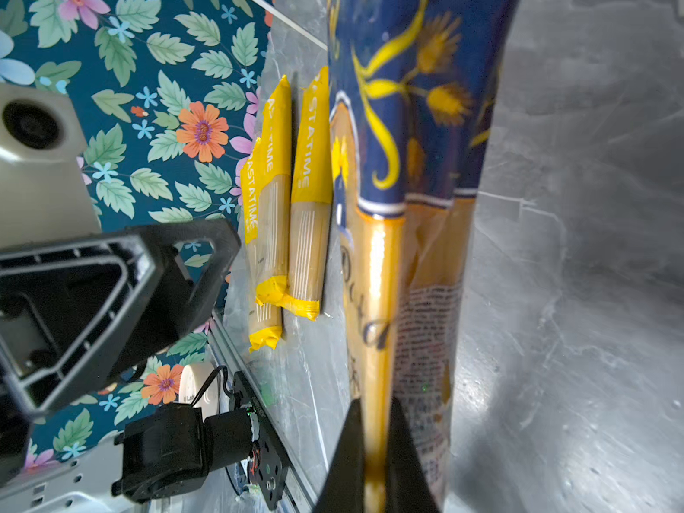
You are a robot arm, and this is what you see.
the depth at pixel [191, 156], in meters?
0.607 m
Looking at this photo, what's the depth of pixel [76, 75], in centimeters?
49.8 cm
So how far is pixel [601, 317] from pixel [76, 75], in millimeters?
721 mm
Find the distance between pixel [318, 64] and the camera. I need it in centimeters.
39.4 cm
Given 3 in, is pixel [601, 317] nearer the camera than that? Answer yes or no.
no
